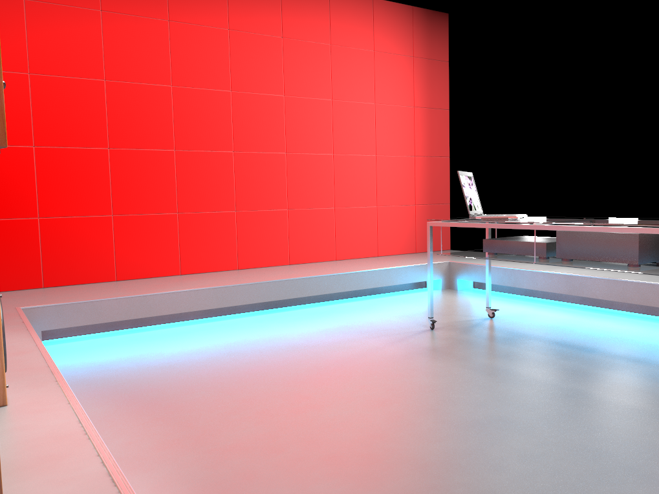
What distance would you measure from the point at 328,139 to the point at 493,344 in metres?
2.77

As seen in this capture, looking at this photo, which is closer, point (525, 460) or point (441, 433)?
point (525, 460)

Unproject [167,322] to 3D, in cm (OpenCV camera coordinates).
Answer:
(-113, 53, 398)

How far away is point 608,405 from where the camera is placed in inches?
88.2

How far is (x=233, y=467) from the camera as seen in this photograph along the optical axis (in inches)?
70.7

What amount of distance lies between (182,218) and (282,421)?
110 inches

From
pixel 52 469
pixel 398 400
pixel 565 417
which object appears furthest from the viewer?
pixel 398 400

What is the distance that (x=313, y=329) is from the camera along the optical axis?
368 cm

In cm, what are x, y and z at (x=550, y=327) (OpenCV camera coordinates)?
(137, 50, 357)

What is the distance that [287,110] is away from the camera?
5069 mm

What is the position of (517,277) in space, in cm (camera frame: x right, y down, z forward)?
(148, 24, 452)

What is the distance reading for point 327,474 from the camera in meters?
1.73

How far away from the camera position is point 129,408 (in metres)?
2.33

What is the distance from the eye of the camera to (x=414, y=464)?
1782mm

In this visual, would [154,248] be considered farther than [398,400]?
Yes

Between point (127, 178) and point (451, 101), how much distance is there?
3.46 meters

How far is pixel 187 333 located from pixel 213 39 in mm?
2462

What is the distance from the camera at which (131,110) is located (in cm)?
435

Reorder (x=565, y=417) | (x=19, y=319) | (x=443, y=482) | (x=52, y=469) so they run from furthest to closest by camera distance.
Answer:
(x=19, y=319), (x=565, y=417), (x=443, y=482), (x=52, y=469)

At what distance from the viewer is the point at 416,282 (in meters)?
5.21

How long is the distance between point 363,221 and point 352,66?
1466mm

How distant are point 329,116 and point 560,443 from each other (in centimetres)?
395

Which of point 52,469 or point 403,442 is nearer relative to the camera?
point 52,469
